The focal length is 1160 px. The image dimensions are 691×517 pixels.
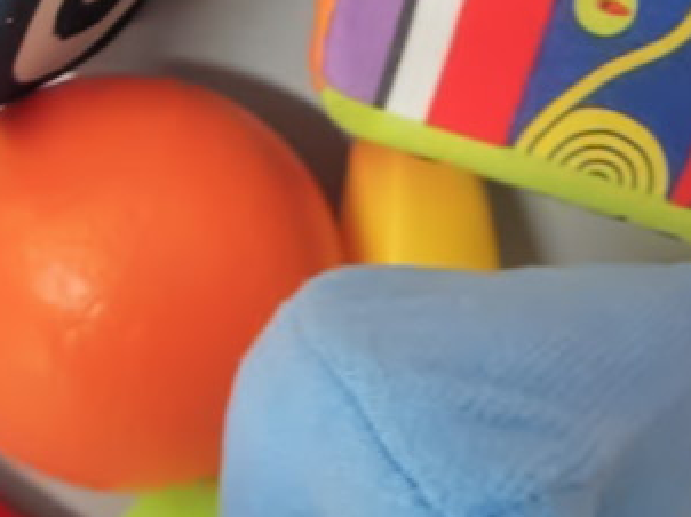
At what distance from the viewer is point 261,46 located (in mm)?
231

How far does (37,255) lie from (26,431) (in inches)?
1.16

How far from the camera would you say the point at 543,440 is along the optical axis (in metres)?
0.11

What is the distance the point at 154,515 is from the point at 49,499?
50 mm

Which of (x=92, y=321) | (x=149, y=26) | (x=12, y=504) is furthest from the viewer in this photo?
(x=12, y=504)

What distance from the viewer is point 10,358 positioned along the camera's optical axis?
0.18m

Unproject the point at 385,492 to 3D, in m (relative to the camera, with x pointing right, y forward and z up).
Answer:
(0.004, 0.106, -0.022)

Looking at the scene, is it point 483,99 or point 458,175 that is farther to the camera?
point 458,175

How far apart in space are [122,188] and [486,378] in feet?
0.28

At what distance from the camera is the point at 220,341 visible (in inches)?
7.31

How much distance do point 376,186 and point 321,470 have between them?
4.01 inches

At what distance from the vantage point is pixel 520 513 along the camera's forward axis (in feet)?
0.34

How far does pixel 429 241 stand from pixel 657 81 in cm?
6.5

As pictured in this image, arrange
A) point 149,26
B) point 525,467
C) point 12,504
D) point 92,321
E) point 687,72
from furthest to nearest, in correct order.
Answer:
point 12,504 > point 149,26 > point 92,321 > point 687,72 > point 525,467

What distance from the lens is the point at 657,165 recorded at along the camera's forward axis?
0.502 feet

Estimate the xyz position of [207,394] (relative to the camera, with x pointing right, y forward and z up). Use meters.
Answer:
(-0.022, 0.188, -0.022)

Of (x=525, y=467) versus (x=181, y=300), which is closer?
(x=525, y=467)

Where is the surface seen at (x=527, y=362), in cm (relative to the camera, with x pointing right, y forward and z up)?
(1.9, 11.7, -1.1)

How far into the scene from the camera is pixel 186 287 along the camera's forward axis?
0.18 meters

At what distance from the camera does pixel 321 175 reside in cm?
23.6

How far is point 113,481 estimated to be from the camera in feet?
0.64

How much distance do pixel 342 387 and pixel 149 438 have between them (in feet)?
0.27

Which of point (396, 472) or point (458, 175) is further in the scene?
point (458, 175)
